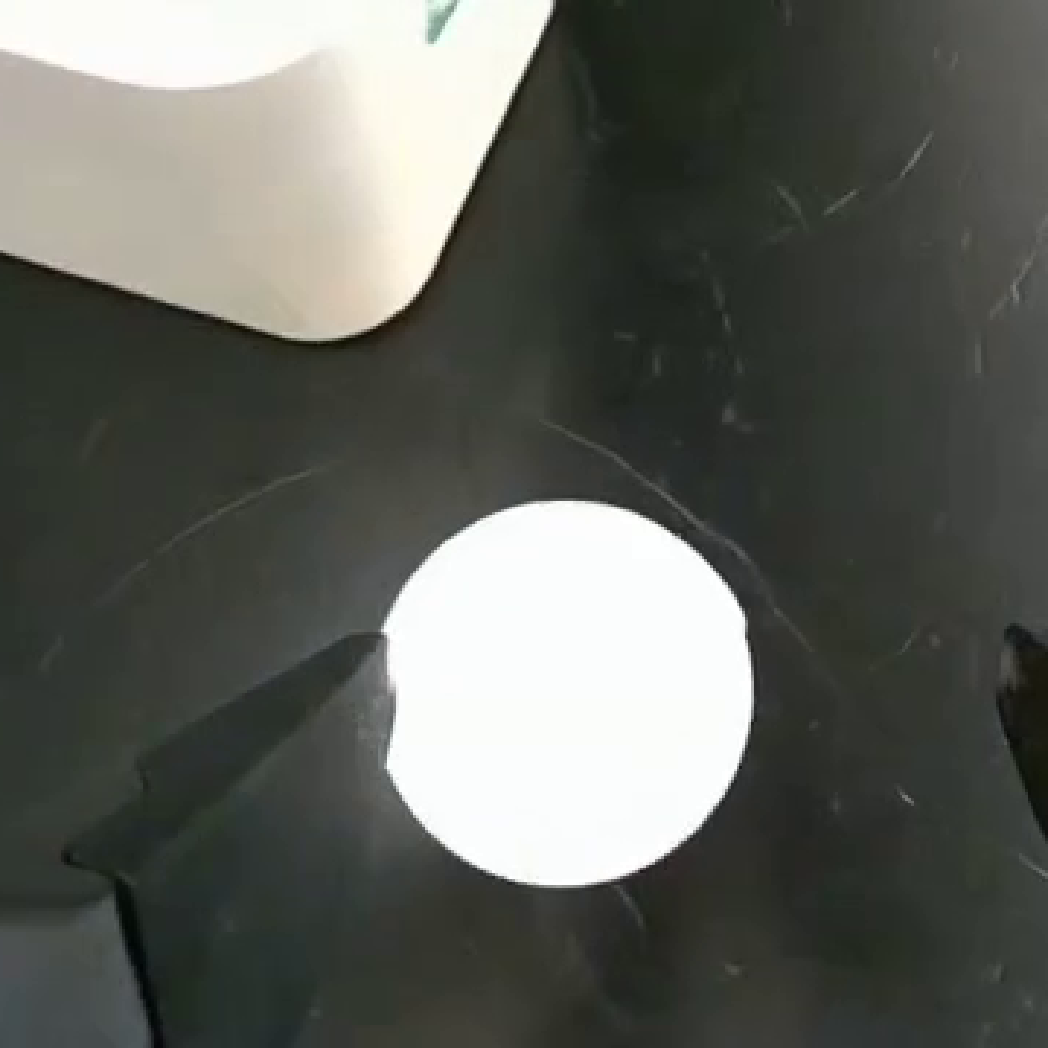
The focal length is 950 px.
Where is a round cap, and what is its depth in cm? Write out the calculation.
Position in the image: (569, 691)
Edges: (569, 502), (569, 886)
Apparent size = 886 - 502 = 384 px
Real size ≈ 4.6 cm
Depth = focal length · real size / apparent size = 950 · 4.6 / 384 = 11.4 cm
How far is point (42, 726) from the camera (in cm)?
18.4
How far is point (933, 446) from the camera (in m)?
0.21
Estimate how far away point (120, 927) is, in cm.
5.8
